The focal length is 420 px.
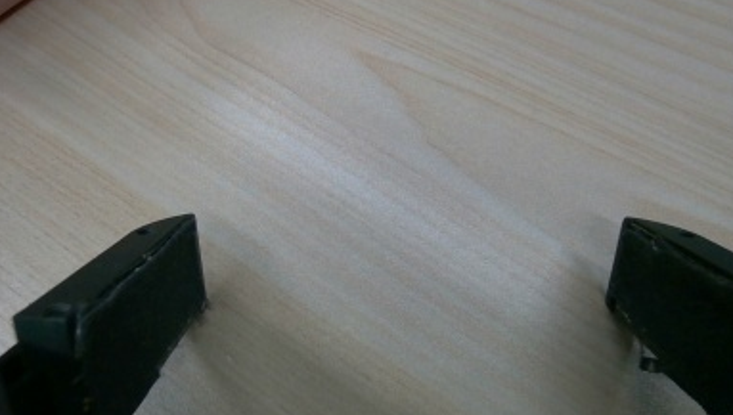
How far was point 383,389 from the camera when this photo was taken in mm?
90

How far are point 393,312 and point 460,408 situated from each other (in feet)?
0.080

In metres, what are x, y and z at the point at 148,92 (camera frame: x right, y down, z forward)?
(-0.064, -0.034, 0.121)

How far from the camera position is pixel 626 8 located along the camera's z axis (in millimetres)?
132

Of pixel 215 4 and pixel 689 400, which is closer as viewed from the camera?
pixel 689 400

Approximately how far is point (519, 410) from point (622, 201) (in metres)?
0.059

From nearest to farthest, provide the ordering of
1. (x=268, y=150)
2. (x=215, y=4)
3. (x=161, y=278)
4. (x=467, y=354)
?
1. (x=161, y=278)
2. (x=467, y=354)
3. (x=268, y=150)
4. (x=215, y=4)

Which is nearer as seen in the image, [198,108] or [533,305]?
[533,305]

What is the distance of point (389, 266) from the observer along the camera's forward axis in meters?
0.100

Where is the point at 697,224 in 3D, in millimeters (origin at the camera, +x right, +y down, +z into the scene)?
(83, 4, 103)

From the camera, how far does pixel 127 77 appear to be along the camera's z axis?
123mm

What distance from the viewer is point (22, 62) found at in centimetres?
12.6

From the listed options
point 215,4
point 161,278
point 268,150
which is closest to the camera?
point 161,278

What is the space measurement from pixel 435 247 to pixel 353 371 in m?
0.035

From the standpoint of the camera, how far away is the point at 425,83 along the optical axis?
121 millimetres

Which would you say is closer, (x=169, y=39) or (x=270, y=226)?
(x=270, y=226)

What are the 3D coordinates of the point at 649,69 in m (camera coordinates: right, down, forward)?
(0.084, -0.041, 0.123)

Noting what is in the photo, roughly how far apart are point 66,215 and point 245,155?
48mm

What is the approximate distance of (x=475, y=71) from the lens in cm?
12.3

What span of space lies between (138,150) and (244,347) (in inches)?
2.44

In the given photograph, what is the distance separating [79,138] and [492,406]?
12.6 centimetres

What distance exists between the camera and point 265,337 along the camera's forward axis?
9.4 centimetres

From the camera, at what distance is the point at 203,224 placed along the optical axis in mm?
105
